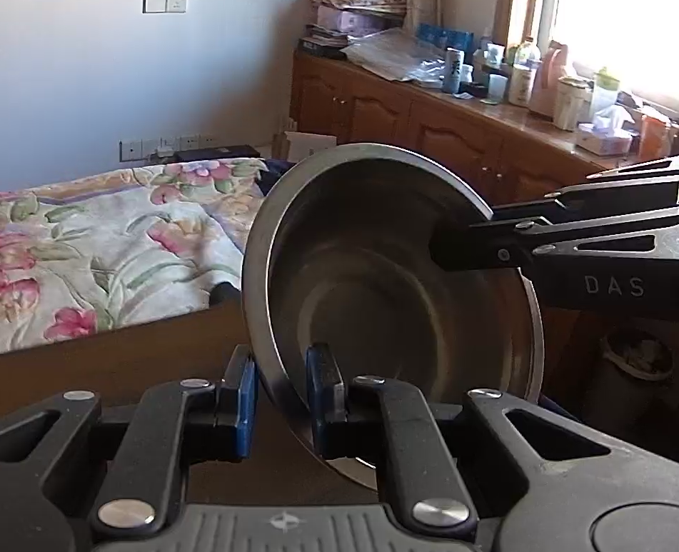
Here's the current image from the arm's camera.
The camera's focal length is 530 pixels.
From where this photo was taken, how far away is the spot at pixel (243,73)?
[A] 2.1 m
[B] 3.3 m
=> A
Say the depth of the spot at pixel (483,14).
[A] 1.2 m
[B] 1.7 m
=> B
Please report the distance between the lens and the spot at pixel (164,359).
[A] 0.4 m
[B] 0.9 m
=> A
Checking: how far is the spot at pixel (140,390) from my camera right now?
[A] 0.4 m
[B] 0.5 m
=> A
How far does the camera sit from the spot at pixel (158,115)?
[A] 7.4 m
[B] 1.0 m
[C] 3.8 m
[D] 1.9 m
=> D
